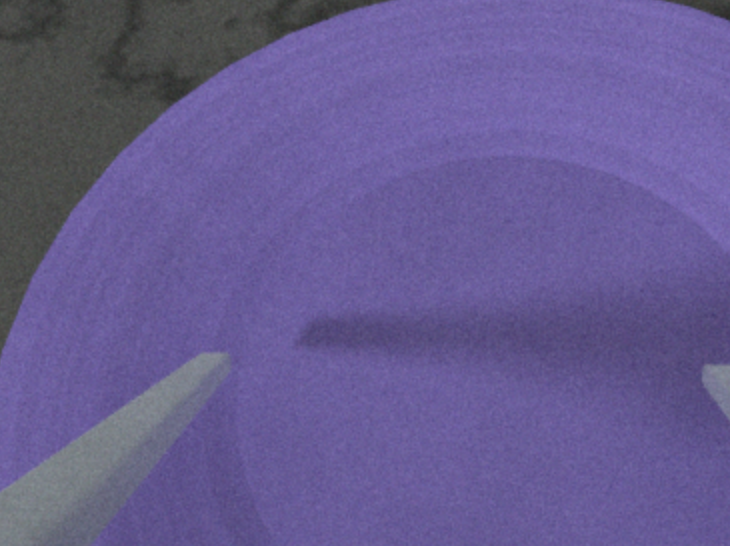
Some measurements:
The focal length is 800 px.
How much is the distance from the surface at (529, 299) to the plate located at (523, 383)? roughly 2.0 centimetres
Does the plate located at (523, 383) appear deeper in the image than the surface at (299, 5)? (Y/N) N
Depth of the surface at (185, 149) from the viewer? 19.6 centimetres from the camera.
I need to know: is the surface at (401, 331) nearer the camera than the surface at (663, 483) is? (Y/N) N
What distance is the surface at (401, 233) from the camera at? 19.1 centimetres or so.
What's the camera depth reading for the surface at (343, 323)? I'd say 18.1 centimetres.
